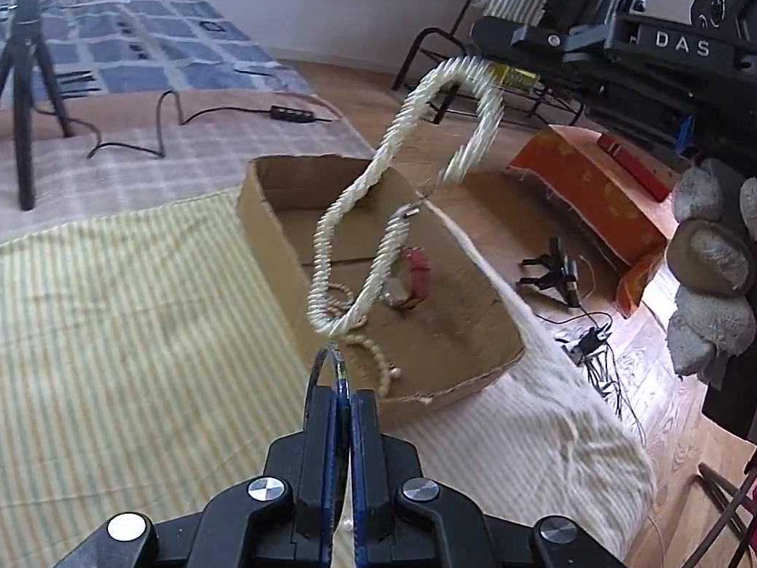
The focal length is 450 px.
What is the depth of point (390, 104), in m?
1.82
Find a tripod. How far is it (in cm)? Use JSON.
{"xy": [26, 44], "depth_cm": 28.3}
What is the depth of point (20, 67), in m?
0.29
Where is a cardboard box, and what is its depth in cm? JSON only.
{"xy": [456, 342], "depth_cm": 40.5}
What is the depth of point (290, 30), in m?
1.71
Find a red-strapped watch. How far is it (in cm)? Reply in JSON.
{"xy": [412, 277], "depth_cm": 37.6}
